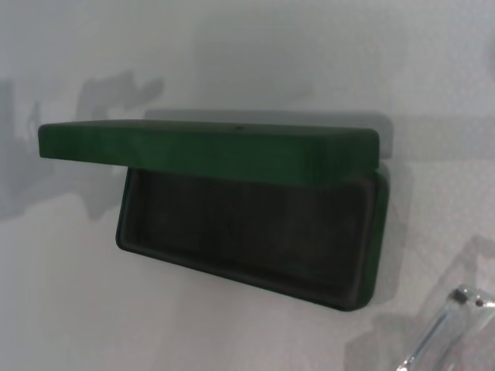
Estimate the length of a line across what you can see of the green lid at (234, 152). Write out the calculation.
Actual size ≈ 16.2 cm
Edges: (40, 146), (378, 158)
Apparent size = √((378 − 40)² + (158 − 146)²) = 338 px
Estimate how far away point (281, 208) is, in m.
0.23
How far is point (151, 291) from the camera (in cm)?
28.0
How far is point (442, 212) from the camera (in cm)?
19.8
